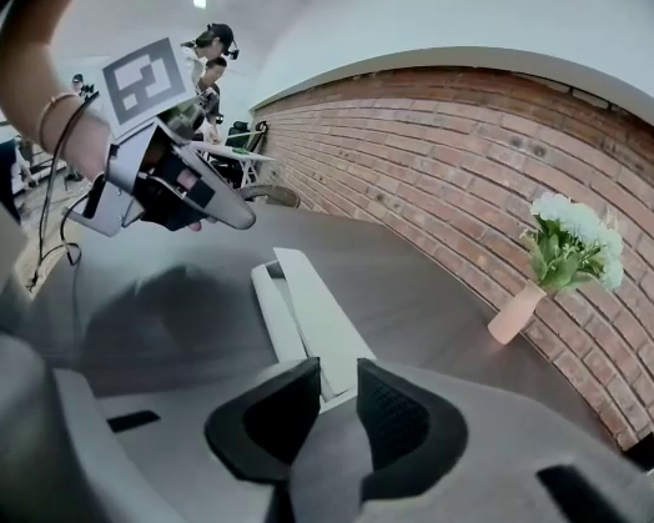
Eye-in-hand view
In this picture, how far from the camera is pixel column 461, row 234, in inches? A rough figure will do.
Close to 19 inches.
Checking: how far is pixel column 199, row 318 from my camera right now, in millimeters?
150 millimeters.
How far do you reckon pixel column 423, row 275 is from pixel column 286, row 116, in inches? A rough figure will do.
I'd say 83 inches.
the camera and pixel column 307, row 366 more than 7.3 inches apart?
nope
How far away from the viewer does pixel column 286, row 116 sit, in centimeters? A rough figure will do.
Roughly 168 centimeters from the viewpoint.
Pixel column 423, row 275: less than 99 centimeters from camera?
yep
